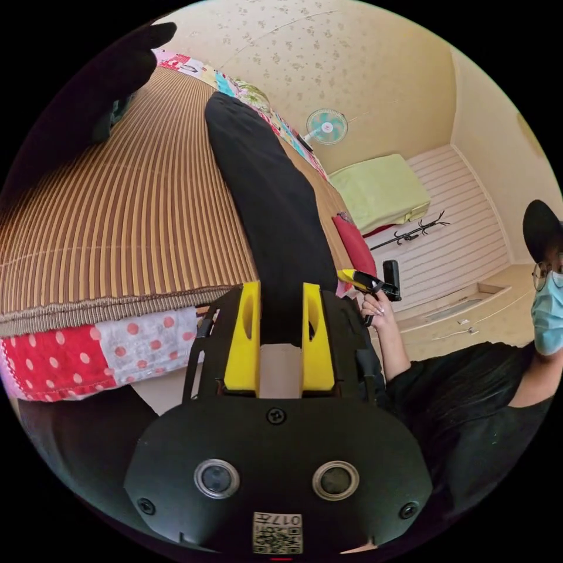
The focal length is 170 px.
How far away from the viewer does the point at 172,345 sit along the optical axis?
4.97 inches

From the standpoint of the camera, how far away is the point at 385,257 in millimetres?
2201

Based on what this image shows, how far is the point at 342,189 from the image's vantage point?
1953 millimetres

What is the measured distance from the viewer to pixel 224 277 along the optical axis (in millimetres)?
170

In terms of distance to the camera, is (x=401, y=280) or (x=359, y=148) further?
(x=401, y=280)

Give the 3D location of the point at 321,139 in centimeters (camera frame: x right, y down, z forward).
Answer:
(33.7, -131.8, 110.6)

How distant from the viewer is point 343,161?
1.737 metres

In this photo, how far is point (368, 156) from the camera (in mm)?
1669

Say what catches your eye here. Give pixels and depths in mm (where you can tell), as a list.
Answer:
- fan (326, 125)
- red garment (355, 249): 743 mm
- black pants (270, 199)

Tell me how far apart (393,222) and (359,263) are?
1.858 meters

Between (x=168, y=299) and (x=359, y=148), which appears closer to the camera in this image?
(x=168, y=299)

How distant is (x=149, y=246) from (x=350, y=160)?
253.7cm

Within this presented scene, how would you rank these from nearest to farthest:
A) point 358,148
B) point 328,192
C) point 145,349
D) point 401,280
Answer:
point 145,349
point 328,192
point 358,148
point 401,280

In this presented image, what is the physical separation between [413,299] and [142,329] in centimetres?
287.0

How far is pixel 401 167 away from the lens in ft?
5.116

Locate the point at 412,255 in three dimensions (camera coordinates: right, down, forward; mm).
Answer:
(1907, -466, 1987)

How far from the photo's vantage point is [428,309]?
6.171 feet

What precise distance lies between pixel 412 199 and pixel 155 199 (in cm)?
254.8
